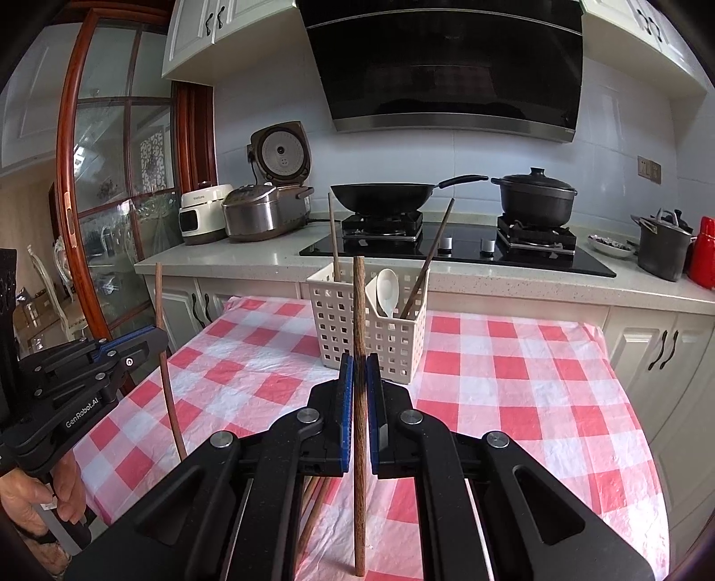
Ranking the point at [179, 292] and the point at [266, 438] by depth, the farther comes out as the point at [179, 292].
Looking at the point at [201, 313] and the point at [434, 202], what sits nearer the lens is the point at [201, 313].
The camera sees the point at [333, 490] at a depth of 229 mm.
